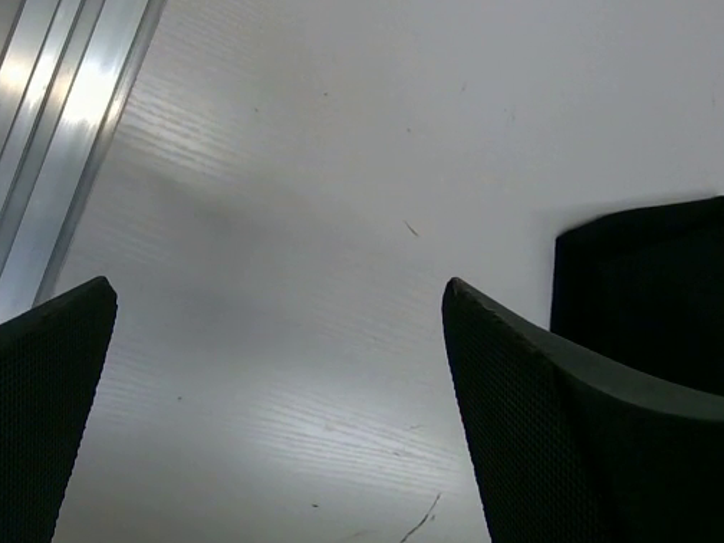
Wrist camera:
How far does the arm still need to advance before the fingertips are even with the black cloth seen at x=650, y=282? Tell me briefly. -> Approximately 137 millimetres.
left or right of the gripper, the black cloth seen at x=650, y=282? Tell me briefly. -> From what I can see, right.
